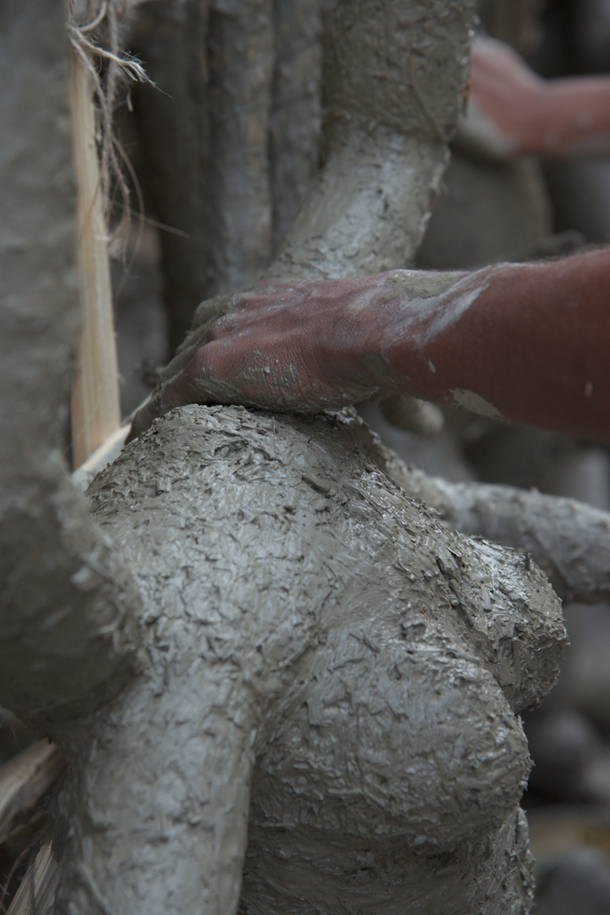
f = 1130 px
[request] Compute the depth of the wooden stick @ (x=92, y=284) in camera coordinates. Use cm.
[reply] ~68.7 centimeters
